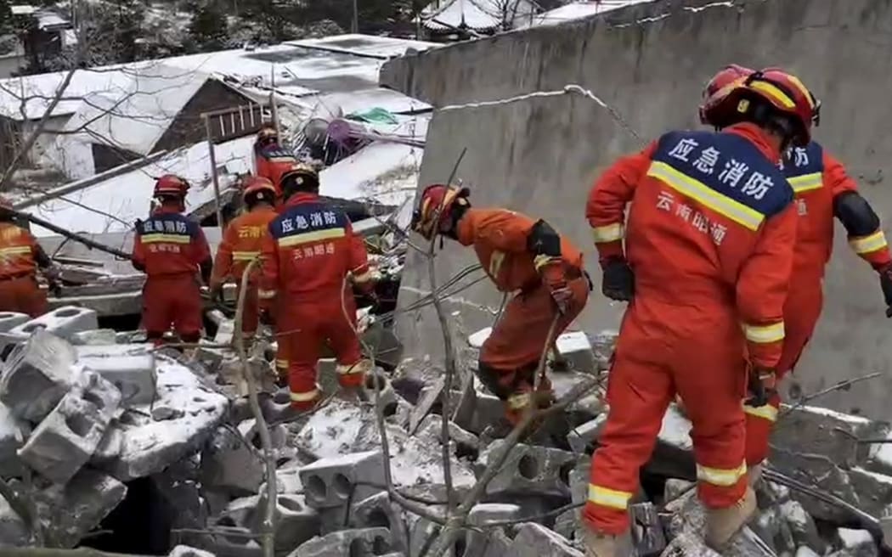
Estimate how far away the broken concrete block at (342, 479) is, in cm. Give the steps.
Edge pixels: (302, 487), (384, 472)
Actual size ~ 34.7 cm
Size in the image = sqrt((384 - 302)**2 + (487 - 472)**2) = 83 px
Focal length ~ 1030 px
Distance = focal length * actual size / size in the image = 1030 * 34.7 / 83 = 430.6 cm
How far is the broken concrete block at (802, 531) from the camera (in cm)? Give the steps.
Edge pixels: (791, 499), (819, 555)
Actual size ~ 24.6 cm
Size in the image = sqrt((819 - 791)**2 + (555 - 499)**2) = 63 px
Distance = focal length * actual size / size in the image = 1030 * 24.6 / 63 = 402.2 cm
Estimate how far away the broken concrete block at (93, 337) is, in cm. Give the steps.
Edge pixels: (70, 337), (116, 337)
Actual size ~ 21.2 cm
Size in the image = 116 - 70 = 46 px
Distance = focal length * actual size / size in the image = 1030 * 21.2 / 46 = 474.7 cm
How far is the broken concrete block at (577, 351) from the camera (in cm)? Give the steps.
Edge pixels: (575, 330), (575, 371)
Actual size ~ 20.7 cm
Size in the image = 371 - 330 = 41 px
Distance = focal length * actual size / size in the image = 1030 * 20.7 / 41 = 520.0 cm
